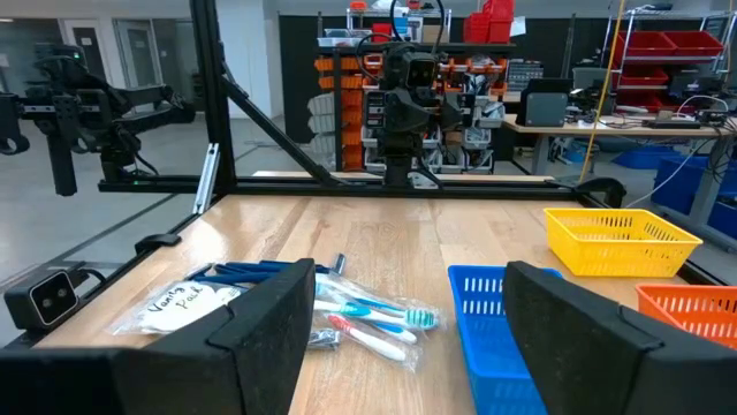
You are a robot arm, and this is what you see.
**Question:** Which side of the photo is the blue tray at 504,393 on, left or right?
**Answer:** right

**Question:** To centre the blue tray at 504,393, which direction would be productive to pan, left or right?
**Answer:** right

